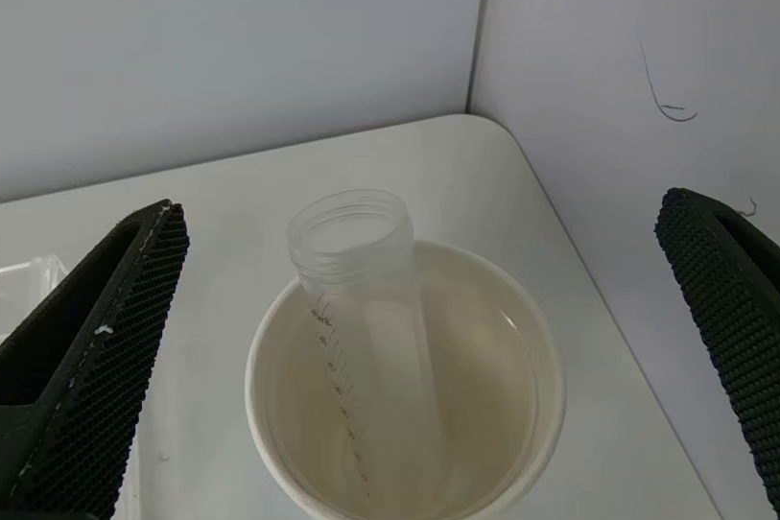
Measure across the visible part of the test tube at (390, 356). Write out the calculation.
Actual size: about 2.8 cm
Opposite edges: (326, 366), (427, 351)
Apparent size = sqrt((427 - 326)^2 + (366 - 351)^2) = 102 px
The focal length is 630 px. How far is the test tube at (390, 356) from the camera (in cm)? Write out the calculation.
Depth = focal length * actual size / apparent size = 630 * 2.8 / 102 = 17.3 cm
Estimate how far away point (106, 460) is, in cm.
8.9
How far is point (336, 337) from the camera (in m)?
0.170
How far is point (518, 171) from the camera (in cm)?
31.1
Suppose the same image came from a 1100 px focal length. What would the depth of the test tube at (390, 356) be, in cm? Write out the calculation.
Depth = focal length * actual size / apparent size = 1100 * 2.8 / 102 = 30.2 cm
